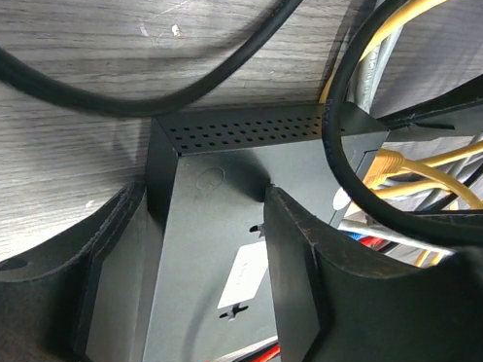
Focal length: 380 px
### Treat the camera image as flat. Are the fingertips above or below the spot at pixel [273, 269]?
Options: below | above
above

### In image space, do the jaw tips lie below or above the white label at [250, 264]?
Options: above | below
above

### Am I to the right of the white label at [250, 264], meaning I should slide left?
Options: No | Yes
No

